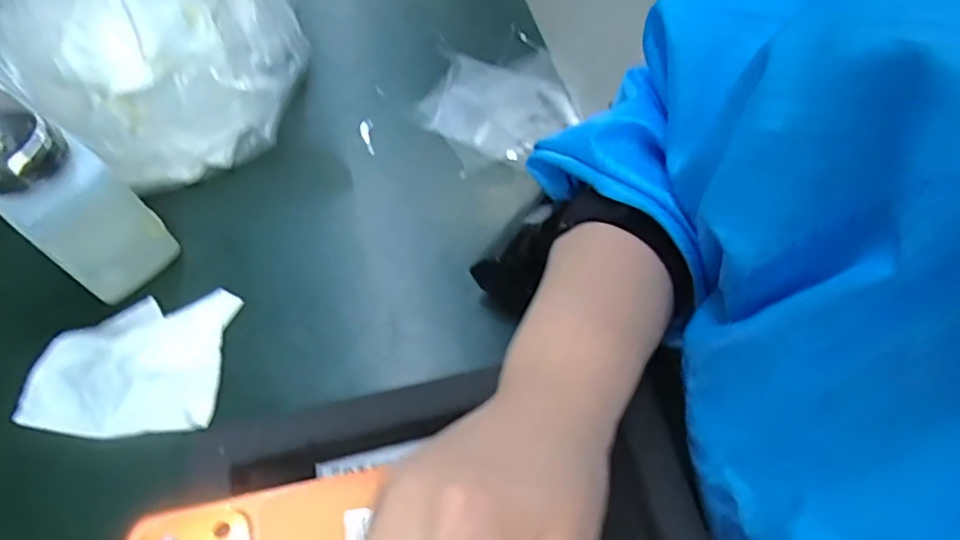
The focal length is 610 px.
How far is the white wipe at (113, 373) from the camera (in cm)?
33.2
